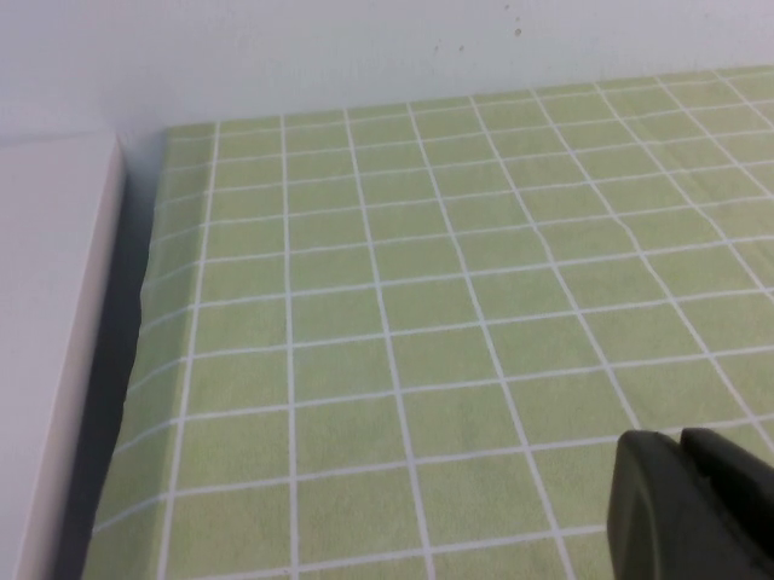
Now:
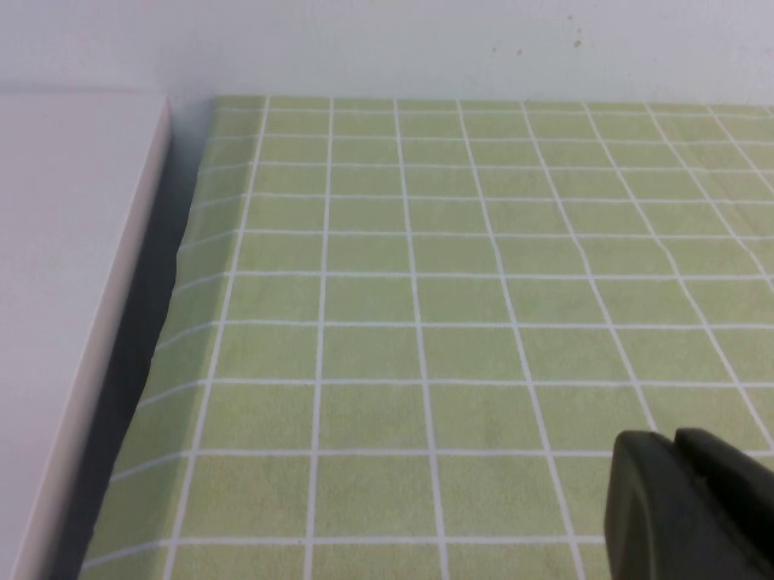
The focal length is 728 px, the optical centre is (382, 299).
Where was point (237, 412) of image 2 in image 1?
[212, 447]
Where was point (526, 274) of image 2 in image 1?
[490, 270]
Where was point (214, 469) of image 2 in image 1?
[194, 508]
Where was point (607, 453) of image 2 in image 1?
[586, 443]
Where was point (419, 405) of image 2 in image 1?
[393, 416]
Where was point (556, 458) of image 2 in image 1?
[534, 452]
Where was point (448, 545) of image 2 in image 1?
[433, 556]
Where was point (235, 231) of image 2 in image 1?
[195, 263]
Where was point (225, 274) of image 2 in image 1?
[189, 308]
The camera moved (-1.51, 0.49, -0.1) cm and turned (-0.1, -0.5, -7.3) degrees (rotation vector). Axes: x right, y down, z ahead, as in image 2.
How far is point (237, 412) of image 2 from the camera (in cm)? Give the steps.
In image 1: (212, 447)
Lens distortion: small
Without the rotation = (212, 447) rotated by (0.1, 0.5, 7.3) degrees = (201, 423)
Disparity in x = 201 − 237 = -36 px
Pixels from centre = 201 − 382 = -181 px
Depth = (focal length × move right − pixels from centre × move ahead) ÷ disparity = (728 × (-1.51) − (-181) × (-0.1)) ÷ (-36) = (-1099.28 − 18.1) ÷ (-36) = -1117.38 ÷ (-36) = 31.0 cm
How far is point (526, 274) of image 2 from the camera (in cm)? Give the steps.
In image 1: (490, 270)
Lens distortion: small
Without the rotation = (490, 270) rotated by (0.1, 0.5, 7.3) degrees = (499, 283)
Disparity in x = 499 − 526 = -27 px
Pixels from centre = 499 − 382 = 117 px
Depth = (focal length × move right − pixels from centre × move ahead) ÷ disparity = (728 × (-1.51) − 117 × (-0.1)) ÷ (-27) = (-1099.28 − (-11.7)) ÷ (-27) = -1087.58 ÷ (-27) = 40.3 cm
